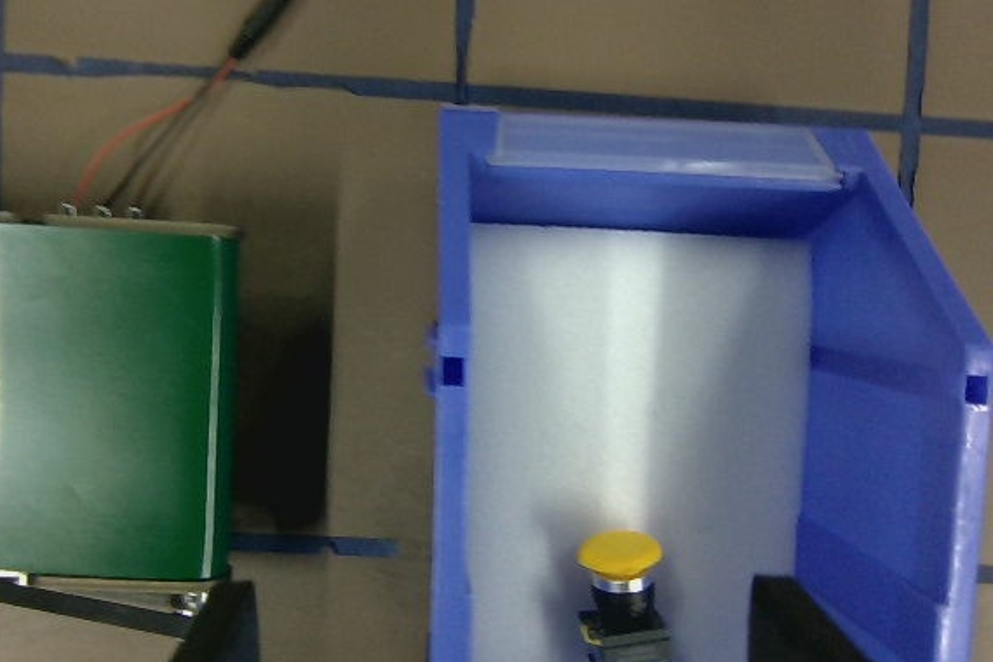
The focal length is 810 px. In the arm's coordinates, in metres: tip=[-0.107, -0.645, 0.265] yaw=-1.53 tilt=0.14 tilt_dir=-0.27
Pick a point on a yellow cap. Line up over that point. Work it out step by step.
Yellow cap: pixel (619, 554)
Going straight down, the gripper lands at: (459, 477)
Error right in the image ~ 0.080 m
Error up in the image ~ -0.055 m
Image right, in the arm's axes = (cos(yaw), sin(yaw)) = (cos(-1.53), sin(-1.53)) = (0.041, -0.999)
Image up, in the arm's axes = (-sin(yaw), cos(yaw)) = (0.999, 0.041)
Move = error right * image right + error up * image up = 0.080 * (0.041, -0.999) + (-0.055) * (0.999, 0.041) = (-0.052, -0.082) m
Target = tip + move = (-0.107, -0.645) + (-0.052, -0.082) = (-0.159, -0.727) m
Distance to move = sqrt((-0.052)**2 + (-0.082)**2) = 0.097 m
Lined up before moving (within 0.02 m)? 0.097 >= 0.02, so no
